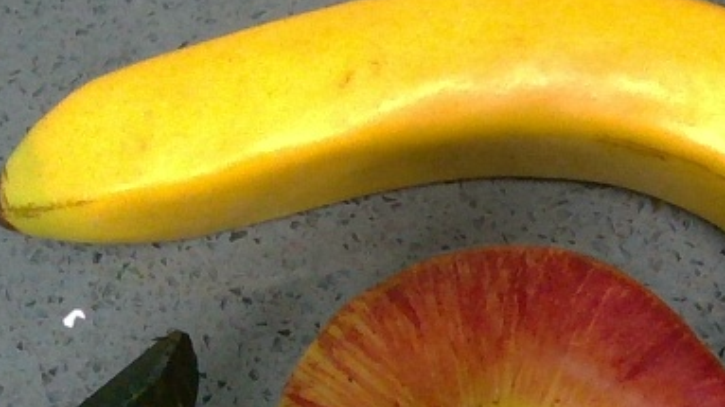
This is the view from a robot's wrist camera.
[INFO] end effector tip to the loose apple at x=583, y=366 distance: 2 centimetres
